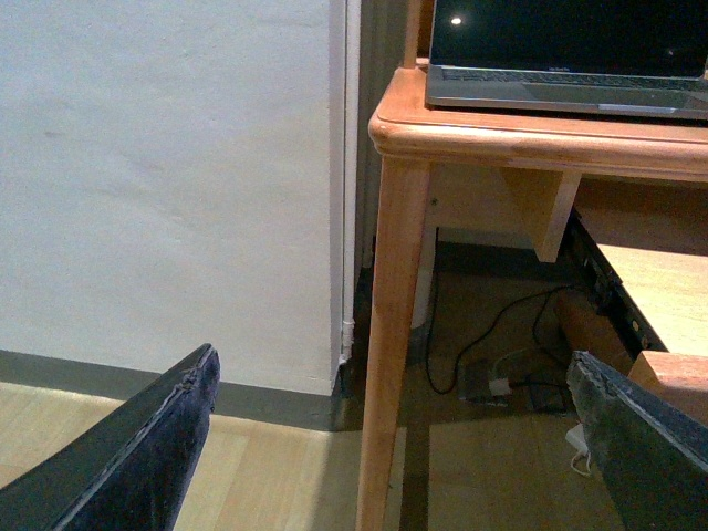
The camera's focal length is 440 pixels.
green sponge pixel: Not in frame.
viewer distance to the pale wall @ (167, 166): 689 mm.
camera range to the point at (343, 268): 852 mm.
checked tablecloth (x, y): Not found.
